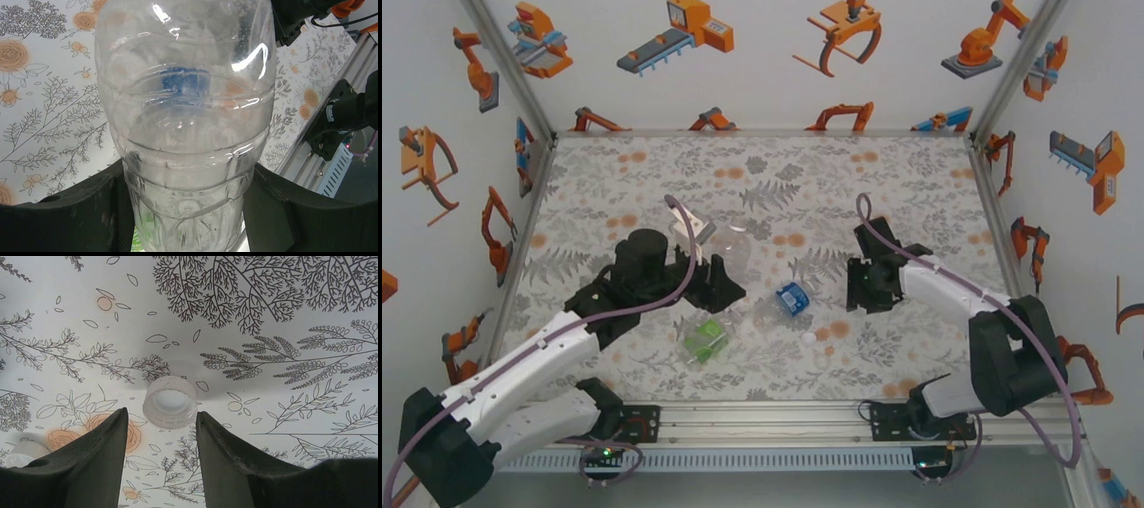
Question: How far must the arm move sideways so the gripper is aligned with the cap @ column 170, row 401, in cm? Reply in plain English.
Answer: 0.5 centimeters to the right or so.

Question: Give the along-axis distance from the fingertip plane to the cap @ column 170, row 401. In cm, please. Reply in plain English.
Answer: 0.8 centimeters in the pointing direction.

